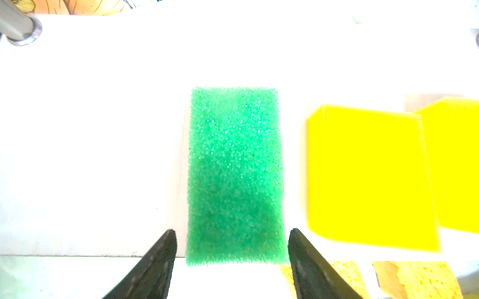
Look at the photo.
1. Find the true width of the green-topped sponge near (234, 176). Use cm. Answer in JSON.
{"answer_cm": 6.5}
